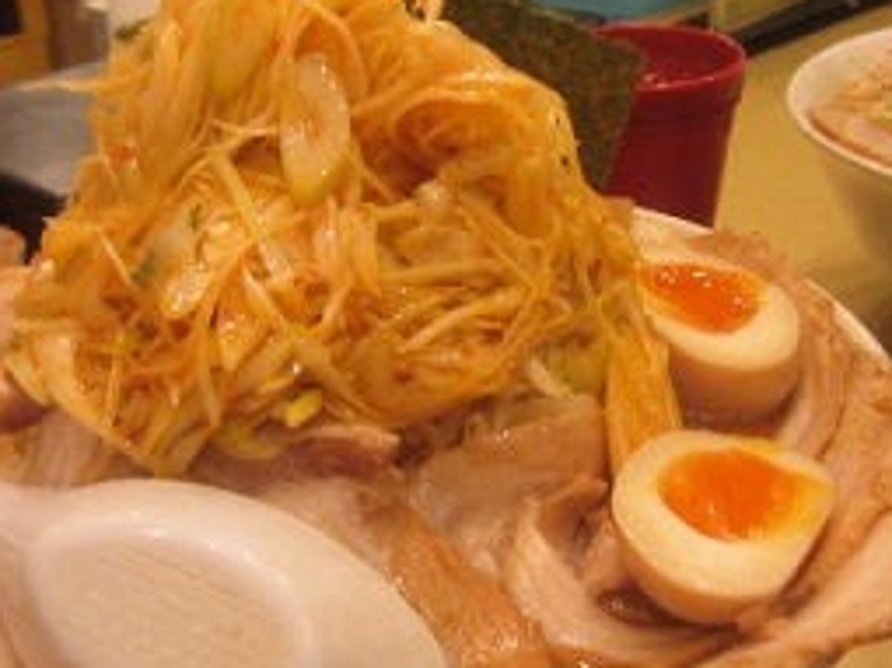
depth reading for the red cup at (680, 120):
57.1 centimeters
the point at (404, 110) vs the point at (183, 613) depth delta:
7.1 centimeters
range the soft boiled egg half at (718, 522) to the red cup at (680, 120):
20.4 centimeters
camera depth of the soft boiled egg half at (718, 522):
40.0 centimeters
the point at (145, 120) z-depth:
43.3 centimeters
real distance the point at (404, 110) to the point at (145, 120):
6.5 centimeters
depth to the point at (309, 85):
43.0 centimeters
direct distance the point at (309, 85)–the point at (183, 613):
13.8 centimeters
